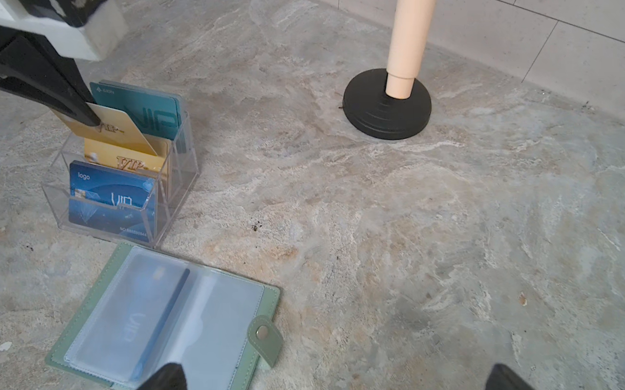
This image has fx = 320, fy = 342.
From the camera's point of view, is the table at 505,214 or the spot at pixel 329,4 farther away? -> the spot at pixel 329,4
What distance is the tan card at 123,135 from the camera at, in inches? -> 11.9in
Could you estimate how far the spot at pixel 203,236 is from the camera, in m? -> 0.326m
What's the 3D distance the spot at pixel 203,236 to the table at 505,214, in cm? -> 31.9cm
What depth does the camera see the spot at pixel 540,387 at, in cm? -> 25.0cm
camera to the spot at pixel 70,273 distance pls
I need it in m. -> 0.308m
